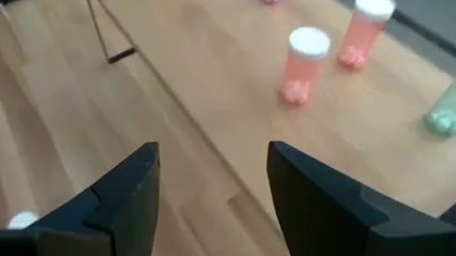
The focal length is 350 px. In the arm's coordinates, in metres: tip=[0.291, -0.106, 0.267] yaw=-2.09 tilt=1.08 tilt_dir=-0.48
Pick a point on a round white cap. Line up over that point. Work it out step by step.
Round white cap: at (308, 39)
Where the gripper would land: below the picture
Offset right in the picture ≈ 0.066 m
Offset up in the picture ≈ 0.126 m
Picture right, in the arm's axes = (cos(yaw), sin(yaw)) = (cos(-2.09), sin(-2.09)) = (-0.496, -0.868)
Picture up, in the arm's axes = (-sin(yaw), cos(yaw)) = (0.868, -0.496)
Move = offset right · picture right + offset up · picture up = 0.066 · (-0.496, -0.868) + 0.126 · (0.868, -0.496) = (0.077, -0.120) m
Goal = tip + move = (0.291, -0.106) + (0.077, -0.120) = (0.368, -0.226) m
Distance to move = √(0.077² + (-0.120)²) = 0.143 m
Lined up to begin with (within 0.02 m)? 0.143 ≥ 0.02, so no
